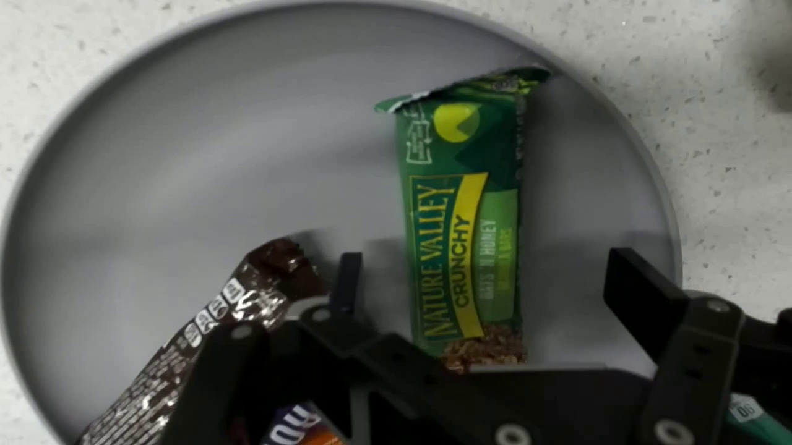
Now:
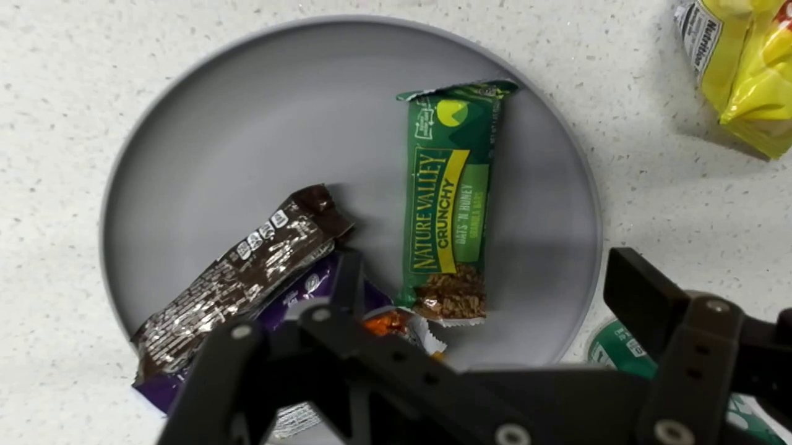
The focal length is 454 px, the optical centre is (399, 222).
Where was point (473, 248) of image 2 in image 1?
[504, 302]
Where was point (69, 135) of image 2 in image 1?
out of view
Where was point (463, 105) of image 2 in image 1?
[471, 110]
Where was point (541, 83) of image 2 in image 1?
[580, 64]
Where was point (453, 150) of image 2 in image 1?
[463, 175]
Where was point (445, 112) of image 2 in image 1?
[447, 123]
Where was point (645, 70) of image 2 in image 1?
[729, 29]
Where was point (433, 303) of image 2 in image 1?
hidden
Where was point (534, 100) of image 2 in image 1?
[573, 88]
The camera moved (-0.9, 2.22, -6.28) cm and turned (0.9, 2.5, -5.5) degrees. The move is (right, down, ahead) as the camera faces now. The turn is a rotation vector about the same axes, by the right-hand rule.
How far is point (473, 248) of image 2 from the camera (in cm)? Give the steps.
Match in image 1: (504, 302)
Lens distortion: small
With the camera's turn undone = (504, 302) rotated by (-0.9, -2.5, 5.5) degrees = (475, 317)
Parallax in y = 317 - 248 = 69 px
Pixels from centre = 317 - 222 = 95 px
Depth = (focal length · move down - pixels from centre · move ahead) / parallax = (454 · 2.22 - 95 · (-6.28)) / 69 = (1007.88 - (-596.6)) / 69 = 1604.48 / 69 = 23.3 cm
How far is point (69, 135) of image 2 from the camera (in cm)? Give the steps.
Match in image 1: out of view, so can't triangulate
Depth ≈ 21.8 cm
